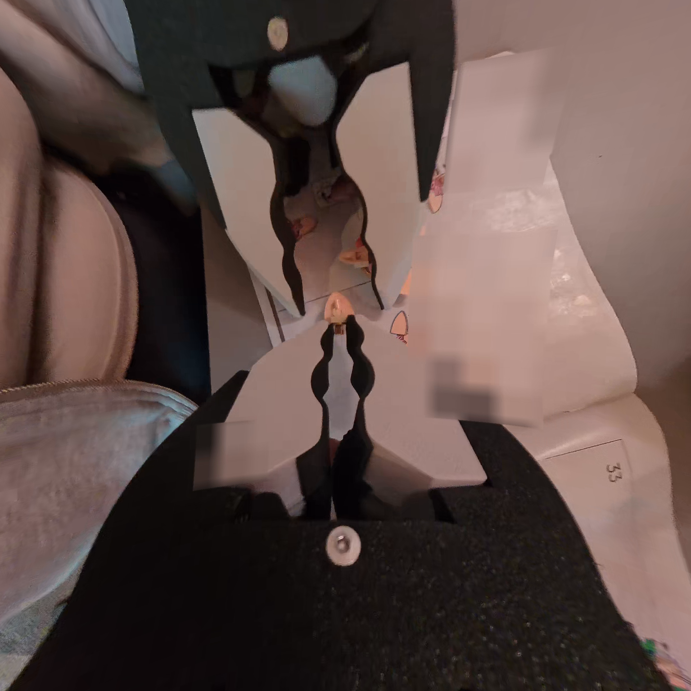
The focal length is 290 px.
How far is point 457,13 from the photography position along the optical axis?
0.16 metres

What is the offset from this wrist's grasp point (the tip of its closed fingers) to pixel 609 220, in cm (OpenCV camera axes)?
(14.3, -5.6, 1.2)

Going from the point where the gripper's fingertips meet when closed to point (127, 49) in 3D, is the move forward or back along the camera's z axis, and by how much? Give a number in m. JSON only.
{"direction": "forward", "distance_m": 0.020}

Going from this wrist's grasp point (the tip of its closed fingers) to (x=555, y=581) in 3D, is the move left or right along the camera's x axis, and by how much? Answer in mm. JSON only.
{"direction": "right", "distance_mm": 36}

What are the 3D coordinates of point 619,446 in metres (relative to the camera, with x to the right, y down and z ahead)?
(0.137, 0.051, 0.145)

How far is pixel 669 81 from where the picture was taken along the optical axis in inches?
6.10

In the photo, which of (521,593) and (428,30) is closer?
(521,593)

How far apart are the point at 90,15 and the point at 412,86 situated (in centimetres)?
19.1

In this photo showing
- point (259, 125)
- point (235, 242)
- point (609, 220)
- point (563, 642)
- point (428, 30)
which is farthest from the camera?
point (609, 220)

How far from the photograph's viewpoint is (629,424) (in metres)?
0.15

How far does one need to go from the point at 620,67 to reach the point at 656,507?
0.765 feet

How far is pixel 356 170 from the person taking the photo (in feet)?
0.35

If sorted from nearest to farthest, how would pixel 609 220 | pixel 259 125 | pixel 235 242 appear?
pixel 259 125, pixel 235 242, pixel 609 220

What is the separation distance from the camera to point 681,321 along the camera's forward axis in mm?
151

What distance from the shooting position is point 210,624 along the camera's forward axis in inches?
1.62

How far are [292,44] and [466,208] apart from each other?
0.11 m

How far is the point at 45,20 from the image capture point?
156 millimetres

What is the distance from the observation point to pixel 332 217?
0.546 feet

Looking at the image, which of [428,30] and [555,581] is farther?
[428,30]

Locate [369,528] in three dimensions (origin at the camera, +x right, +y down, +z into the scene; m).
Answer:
(0.004, 0.033, 0.052)

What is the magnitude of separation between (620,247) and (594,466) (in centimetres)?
11.6

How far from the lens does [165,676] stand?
3.7 centimetres

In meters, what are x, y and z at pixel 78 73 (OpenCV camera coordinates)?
(-0.158, -0.161, 0.171)

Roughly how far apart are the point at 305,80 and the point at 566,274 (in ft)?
0.51

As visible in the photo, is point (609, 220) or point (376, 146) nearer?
point (376, 146)

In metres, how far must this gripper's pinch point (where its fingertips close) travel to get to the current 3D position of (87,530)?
0.19

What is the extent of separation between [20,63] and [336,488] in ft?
0.94
